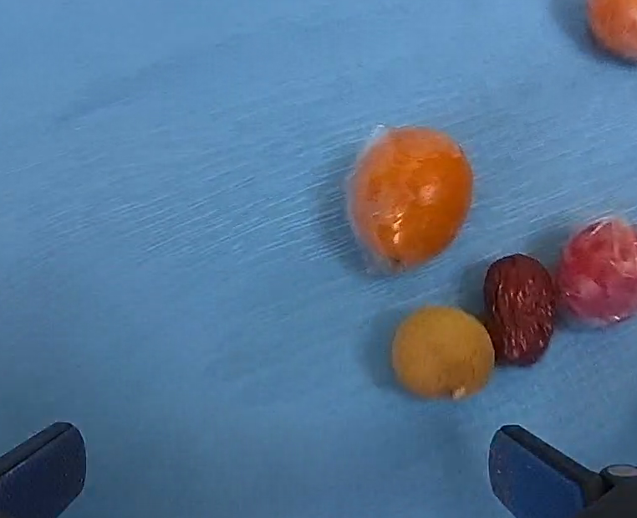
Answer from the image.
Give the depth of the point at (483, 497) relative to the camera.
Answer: 154 mm.
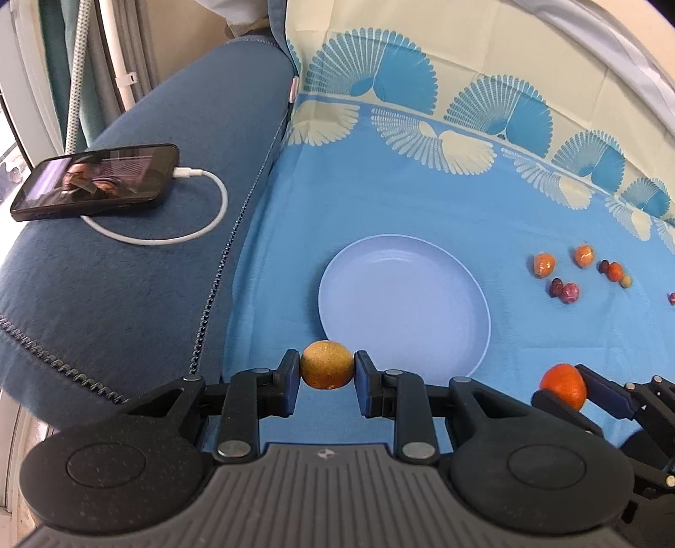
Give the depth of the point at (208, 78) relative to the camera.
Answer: 346 mm.
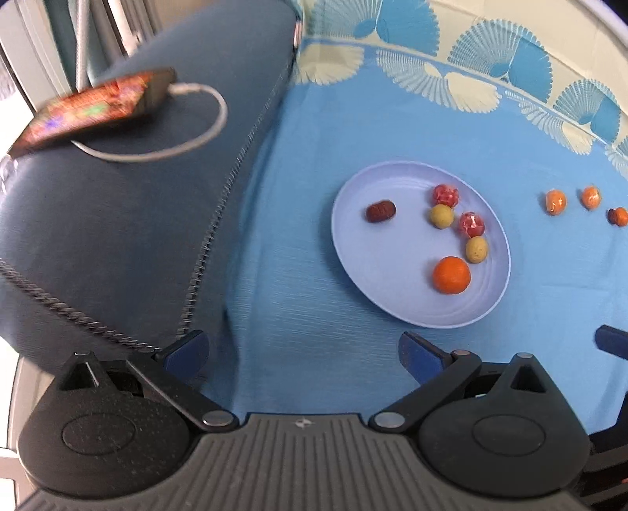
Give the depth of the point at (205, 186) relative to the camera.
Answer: 234 mm.
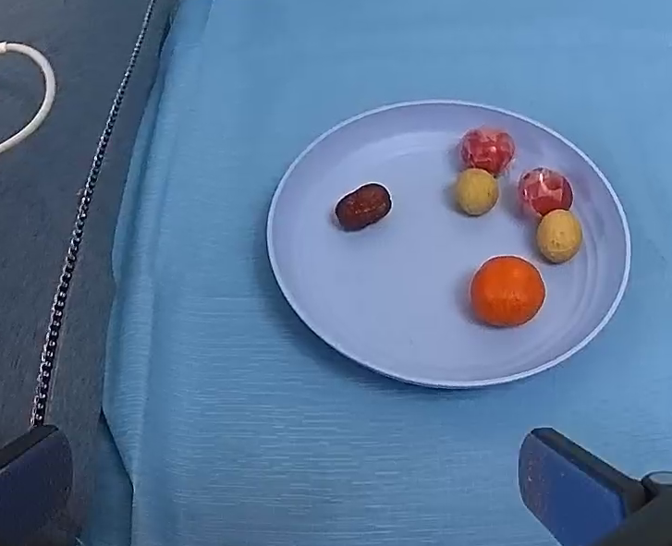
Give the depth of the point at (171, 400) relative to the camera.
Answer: 333 mm.
